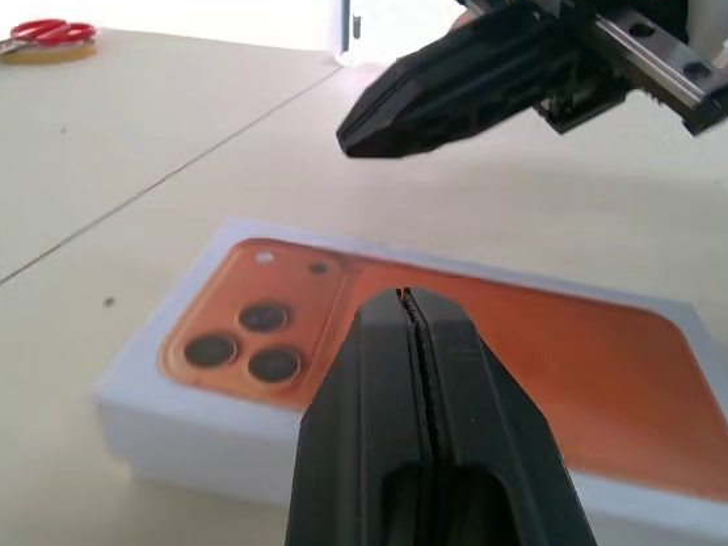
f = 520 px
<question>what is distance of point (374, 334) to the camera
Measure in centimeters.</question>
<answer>7.5 cm</answer>
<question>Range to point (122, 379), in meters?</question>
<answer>0.133 m</answer>
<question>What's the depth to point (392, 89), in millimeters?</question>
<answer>154 mm</answer>
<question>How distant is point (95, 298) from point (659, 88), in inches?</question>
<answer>9.0 in</answer>
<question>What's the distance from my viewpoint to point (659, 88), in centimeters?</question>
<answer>13.7 cm</answer>
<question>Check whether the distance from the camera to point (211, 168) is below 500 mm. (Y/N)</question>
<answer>Y</answer>
